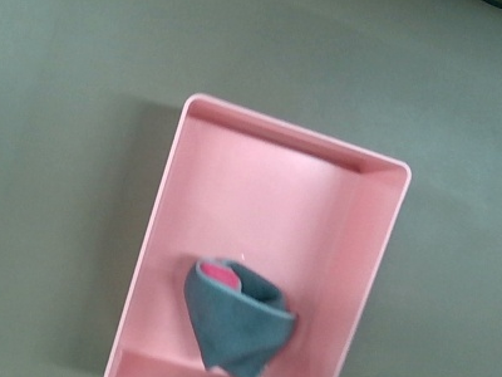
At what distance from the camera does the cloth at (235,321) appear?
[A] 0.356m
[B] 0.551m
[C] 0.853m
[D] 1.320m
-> B
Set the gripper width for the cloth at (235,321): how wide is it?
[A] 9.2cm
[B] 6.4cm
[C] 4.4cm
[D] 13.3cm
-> D
